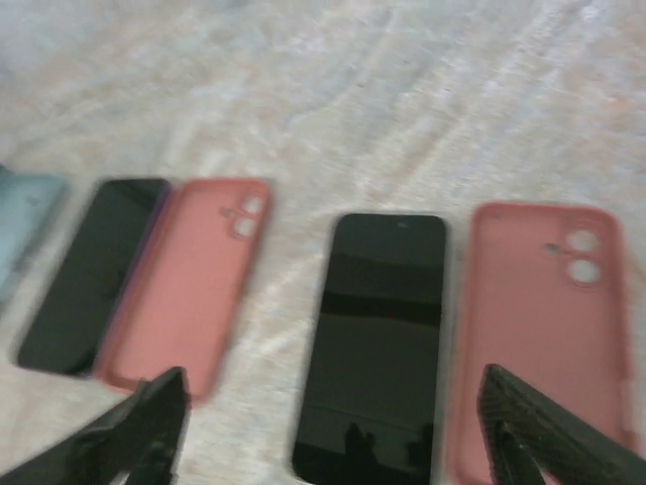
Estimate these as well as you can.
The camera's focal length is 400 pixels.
Q: How far does the camera sit from the salmon-pink phone case at x=174, y=318? Tell me briefly.
A: 0.244 m.
Q: I need to line up with the salmon-pink phone case at x=174, y=318. How far sideways? Tell me briefly.
A: Probably 0.098 m to the left.
